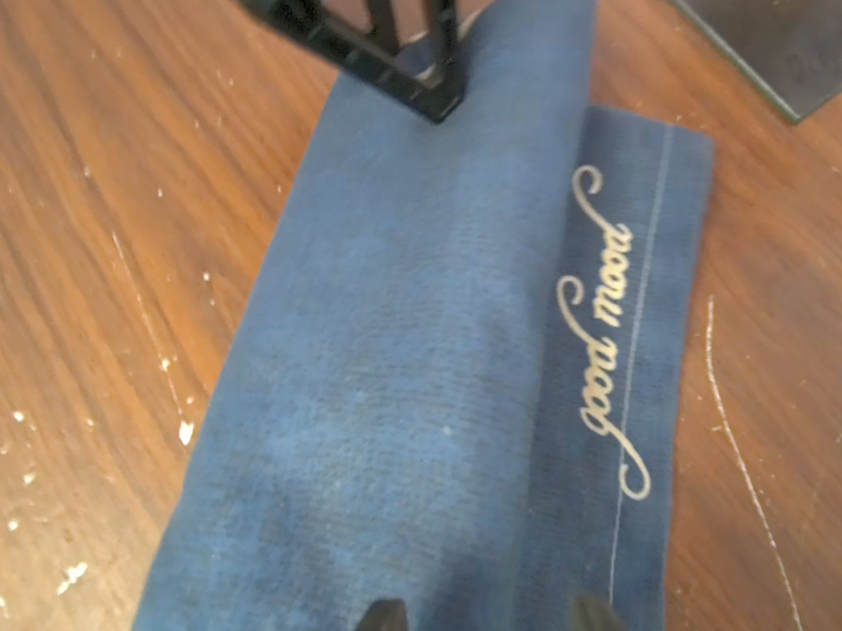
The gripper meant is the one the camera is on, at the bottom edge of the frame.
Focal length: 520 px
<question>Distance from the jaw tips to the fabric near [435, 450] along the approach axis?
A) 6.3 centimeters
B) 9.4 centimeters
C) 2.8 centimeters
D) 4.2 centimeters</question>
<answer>D</answer>
